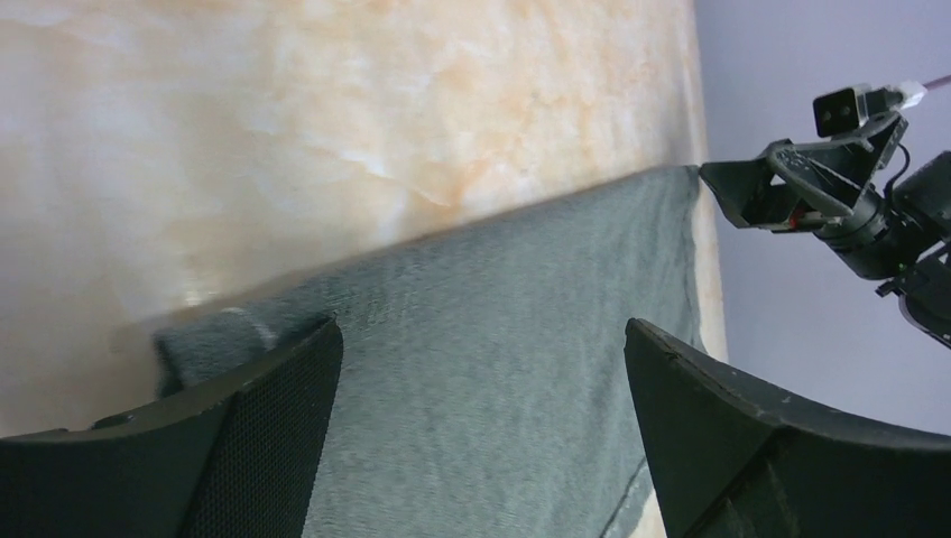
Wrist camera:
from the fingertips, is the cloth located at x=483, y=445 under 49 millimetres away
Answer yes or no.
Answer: no
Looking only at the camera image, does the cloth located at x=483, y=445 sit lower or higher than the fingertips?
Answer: lower
